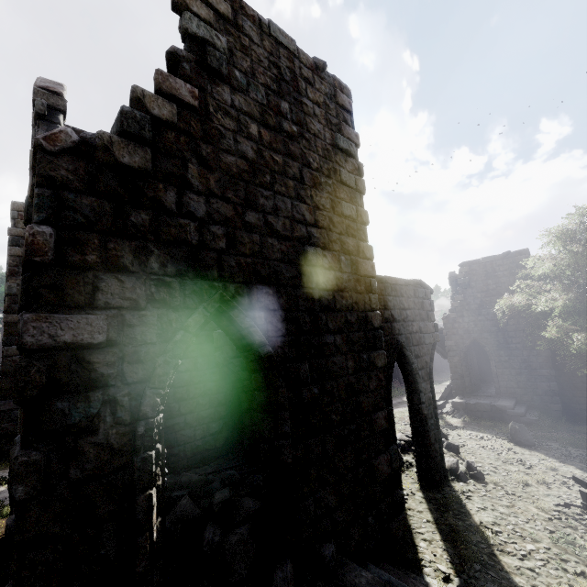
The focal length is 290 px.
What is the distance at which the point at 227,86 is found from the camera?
4.83 metres

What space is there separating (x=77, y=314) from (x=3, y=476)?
10.8m

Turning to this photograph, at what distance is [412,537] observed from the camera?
22.4 ft

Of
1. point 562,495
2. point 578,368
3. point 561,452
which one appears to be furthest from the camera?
point 578,368

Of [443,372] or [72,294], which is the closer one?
[72,294]

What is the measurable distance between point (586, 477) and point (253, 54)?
637 inches

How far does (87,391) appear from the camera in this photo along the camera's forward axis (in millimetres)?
2928

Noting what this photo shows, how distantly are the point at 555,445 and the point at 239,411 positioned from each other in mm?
14735

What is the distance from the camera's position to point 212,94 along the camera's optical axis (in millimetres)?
4586

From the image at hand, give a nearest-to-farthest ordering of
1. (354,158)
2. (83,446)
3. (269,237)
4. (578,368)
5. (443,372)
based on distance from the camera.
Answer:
(83,446), (269,237), (354,158), (578,368), (443,372)

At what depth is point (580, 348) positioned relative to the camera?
1248cm

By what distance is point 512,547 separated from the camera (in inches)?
262

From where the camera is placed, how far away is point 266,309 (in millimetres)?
4605

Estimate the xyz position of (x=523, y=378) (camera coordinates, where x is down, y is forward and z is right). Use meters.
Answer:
(5.61, 19.41, 15.19)

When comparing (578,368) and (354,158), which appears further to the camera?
(578,368)

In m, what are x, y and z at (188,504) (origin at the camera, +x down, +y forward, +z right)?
(3.72, 5.17, -1.85)

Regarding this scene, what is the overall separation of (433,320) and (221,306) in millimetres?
9686

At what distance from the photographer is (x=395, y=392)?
29.3 metres

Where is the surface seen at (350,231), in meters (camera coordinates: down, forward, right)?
(-1.38, 6.56, 1.28)

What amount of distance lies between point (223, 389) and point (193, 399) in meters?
1.03

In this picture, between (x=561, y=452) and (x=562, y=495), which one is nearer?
(x=562, y=495)

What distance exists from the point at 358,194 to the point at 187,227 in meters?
4.53

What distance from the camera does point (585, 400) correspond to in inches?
716
